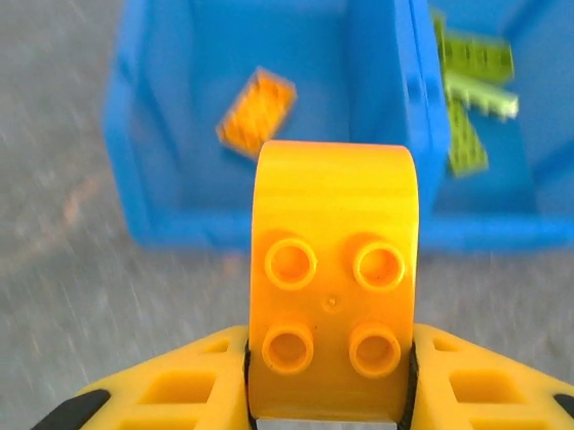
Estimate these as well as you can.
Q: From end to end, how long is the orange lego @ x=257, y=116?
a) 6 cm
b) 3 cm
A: a
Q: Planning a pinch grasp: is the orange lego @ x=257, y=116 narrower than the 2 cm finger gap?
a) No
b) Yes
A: a
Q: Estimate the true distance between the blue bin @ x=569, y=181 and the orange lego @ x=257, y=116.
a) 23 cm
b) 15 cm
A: a
